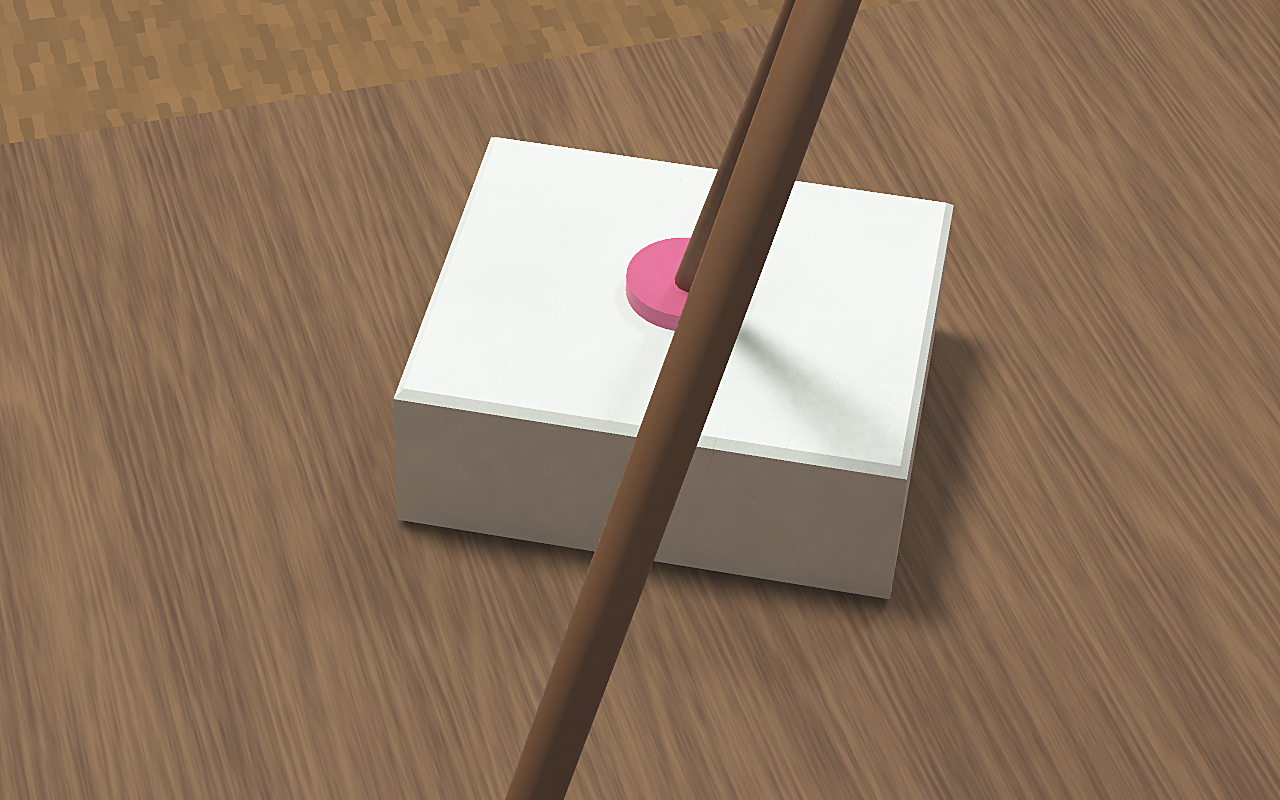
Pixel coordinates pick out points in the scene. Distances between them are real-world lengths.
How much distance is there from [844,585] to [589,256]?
0.343 feet

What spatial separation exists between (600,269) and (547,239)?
1.7 centimetres

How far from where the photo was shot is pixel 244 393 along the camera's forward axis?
0.727 m

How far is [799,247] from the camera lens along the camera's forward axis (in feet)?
2.325

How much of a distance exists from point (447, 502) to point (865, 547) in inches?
4.03

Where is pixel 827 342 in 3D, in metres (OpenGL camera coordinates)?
(0.045, 0.014, -0.683)

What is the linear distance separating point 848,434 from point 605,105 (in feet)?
0.647

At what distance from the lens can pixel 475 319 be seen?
0.684 m

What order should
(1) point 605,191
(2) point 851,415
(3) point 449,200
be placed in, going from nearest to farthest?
(2) point 851,415 → (1) point 605,191 → (3) point 449,200

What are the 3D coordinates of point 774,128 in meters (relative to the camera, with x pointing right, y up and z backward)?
(0.017, 0.034, -0.351)

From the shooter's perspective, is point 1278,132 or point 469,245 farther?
point 1278,132

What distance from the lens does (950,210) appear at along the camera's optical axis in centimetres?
72.4

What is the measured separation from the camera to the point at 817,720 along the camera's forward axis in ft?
2.145

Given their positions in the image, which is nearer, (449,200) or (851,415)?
(851,415)

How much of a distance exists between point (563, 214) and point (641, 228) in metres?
0.020

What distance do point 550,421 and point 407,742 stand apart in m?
0.082

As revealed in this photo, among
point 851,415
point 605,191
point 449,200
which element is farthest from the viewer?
point 449,200

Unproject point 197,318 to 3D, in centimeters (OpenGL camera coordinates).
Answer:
(-11.8, 2.2, -74.8)

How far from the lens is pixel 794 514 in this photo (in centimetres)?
66.7

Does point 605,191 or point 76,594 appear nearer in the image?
point 76,594

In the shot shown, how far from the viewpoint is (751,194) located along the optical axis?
0.353 meters

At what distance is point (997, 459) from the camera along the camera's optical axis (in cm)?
72.0

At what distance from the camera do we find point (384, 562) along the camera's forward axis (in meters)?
0.685
